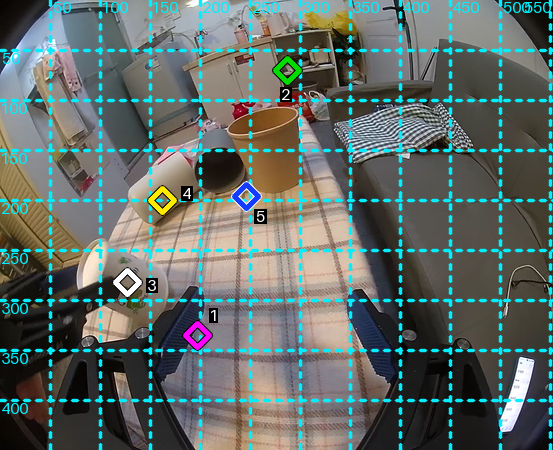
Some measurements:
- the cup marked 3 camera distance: 14.7 cm.
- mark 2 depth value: 144.4 cm.
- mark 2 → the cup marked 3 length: 194.4 cm.
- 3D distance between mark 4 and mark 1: 19.2 cm.
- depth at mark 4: 26.7 cm.
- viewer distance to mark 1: 16.7 cm.
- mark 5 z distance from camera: 27.8 cm.
